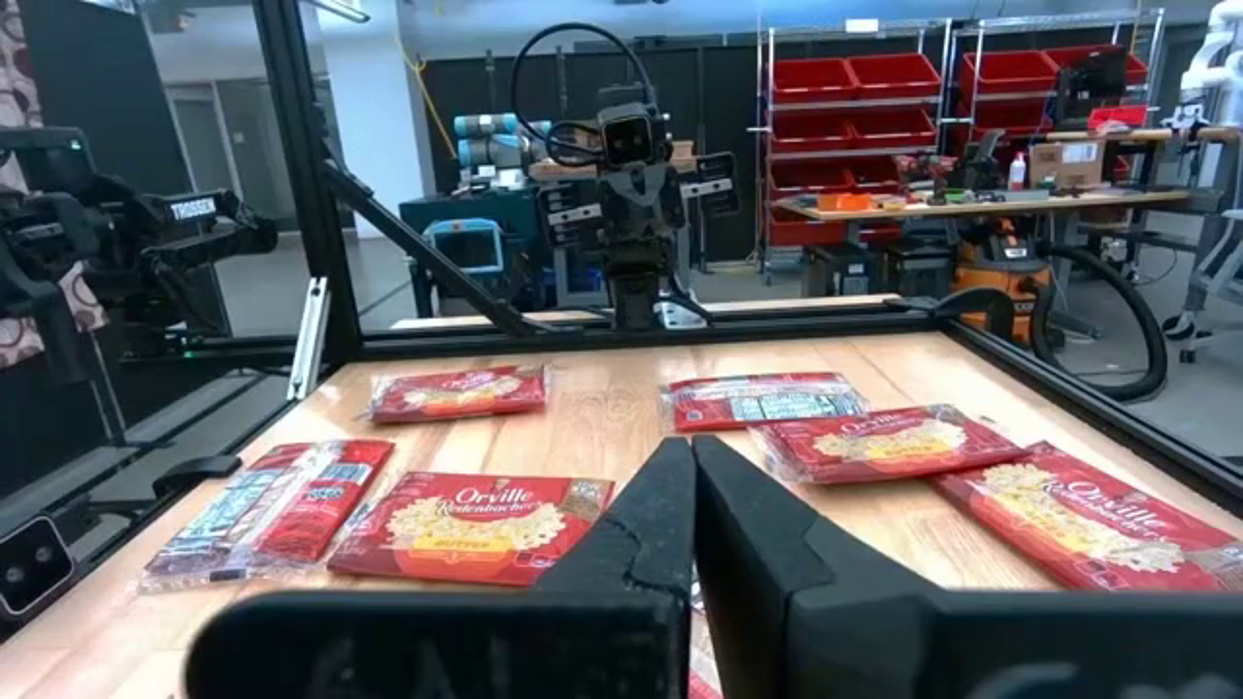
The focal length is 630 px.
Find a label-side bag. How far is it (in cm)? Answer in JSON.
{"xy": [727, 400], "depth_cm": 55.2}
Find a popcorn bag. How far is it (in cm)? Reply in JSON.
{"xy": [1098, 532], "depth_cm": 34.9}
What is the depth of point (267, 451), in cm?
52.7
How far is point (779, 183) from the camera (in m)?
3.726
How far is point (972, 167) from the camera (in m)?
2.985
